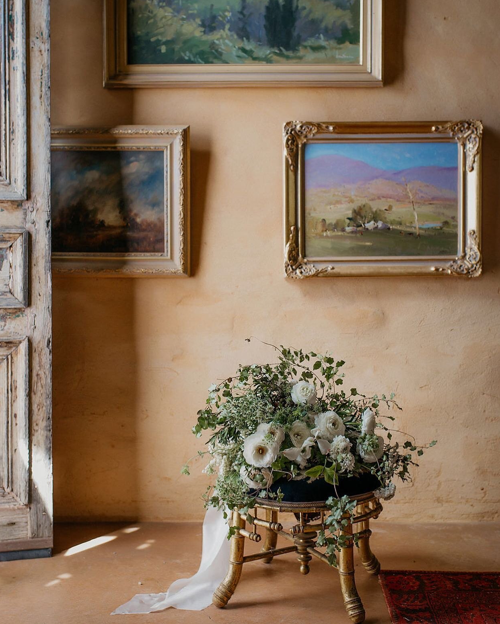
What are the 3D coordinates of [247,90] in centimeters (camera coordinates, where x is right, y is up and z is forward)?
(-1, 124, 321)

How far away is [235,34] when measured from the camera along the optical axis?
126 inches

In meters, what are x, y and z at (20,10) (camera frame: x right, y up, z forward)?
(-1.13, 1.49, 2.83)

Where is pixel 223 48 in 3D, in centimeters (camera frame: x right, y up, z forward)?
(-15, 147, 319)

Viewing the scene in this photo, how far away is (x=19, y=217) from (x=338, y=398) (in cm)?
181

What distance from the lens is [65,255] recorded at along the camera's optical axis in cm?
319

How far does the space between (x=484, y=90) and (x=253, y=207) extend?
56.9 inches

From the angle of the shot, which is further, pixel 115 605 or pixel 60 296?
pixel 60 296

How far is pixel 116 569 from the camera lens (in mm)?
2749

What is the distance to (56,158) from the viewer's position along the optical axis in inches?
125

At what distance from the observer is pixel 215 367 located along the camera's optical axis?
3.28m

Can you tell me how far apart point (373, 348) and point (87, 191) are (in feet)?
6.02

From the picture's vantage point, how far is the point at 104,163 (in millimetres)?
3182

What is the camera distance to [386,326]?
327 cm

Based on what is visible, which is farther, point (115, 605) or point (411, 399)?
point (411, 399)

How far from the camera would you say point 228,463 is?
2380 millimetres

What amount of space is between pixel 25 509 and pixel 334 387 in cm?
170

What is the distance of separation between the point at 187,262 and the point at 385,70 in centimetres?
154

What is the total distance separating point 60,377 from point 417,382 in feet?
6.68

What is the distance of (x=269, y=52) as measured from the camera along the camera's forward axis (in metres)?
3.19

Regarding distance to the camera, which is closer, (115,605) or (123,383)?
(115,605)
